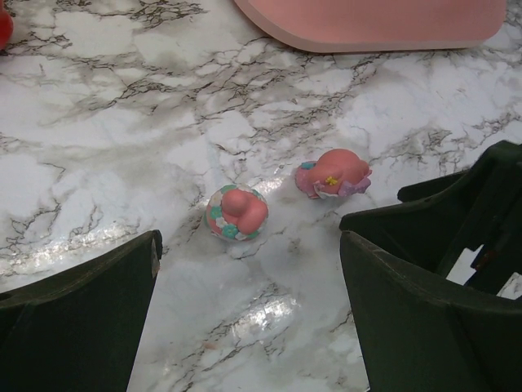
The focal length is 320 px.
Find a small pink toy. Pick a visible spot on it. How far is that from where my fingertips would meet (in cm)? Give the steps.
Where the fingertips would meet: at (249, 240), depth ≈ 14.9 cm
Small pink toy: at (339, 173), depth ≈ 24.0 cm
Ahead = object depth − fingertip depth = 24.0 − 14.9 = 9.1 cm
Right of the fingertips ≈ 6.4 cm
Down from the fingertips ≈ -3.9 cm
Straight-line distance = √(ahead² + right² + down²) = √(9.1² + 6.4² + (-3.9)²) = 11.8 cm
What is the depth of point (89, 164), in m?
0.240
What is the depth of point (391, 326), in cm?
9.2
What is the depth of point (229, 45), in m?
0.301
